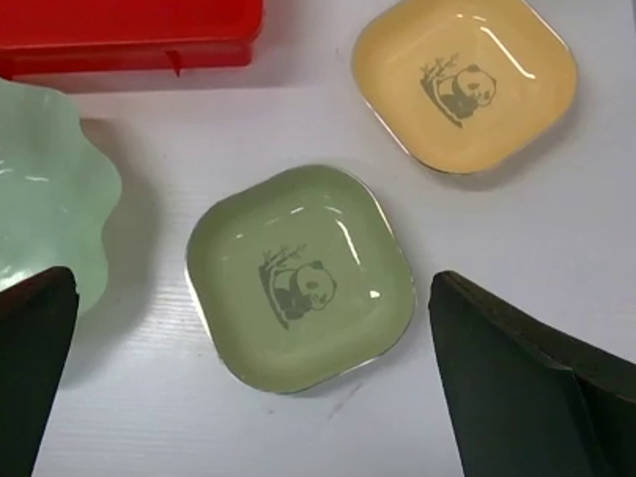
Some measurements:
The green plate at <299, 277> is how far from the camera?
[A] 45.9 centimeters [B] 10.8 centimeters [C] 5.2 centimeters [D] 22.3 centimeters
[A] 45.9 centimeters

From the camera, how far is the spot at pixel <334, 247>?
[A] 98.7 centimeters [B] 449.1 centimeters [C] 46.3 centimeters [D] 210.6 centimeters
[C] 46.3 centimeters

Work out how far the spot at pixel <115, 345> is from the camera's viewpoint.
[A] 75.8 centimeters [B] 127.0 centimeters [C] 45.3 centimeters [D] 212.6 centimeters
[C] 45.3 centimeters

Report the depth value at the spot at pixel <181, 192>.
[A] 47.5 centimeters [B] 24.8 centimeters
[A] 47.5 centimeters

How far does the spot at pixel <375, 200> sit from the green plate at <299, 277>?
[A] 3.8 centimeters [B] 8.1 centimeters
[B] 8.1 centimeters

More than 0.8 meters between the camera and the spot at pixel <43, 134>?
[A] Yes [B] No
[B] No

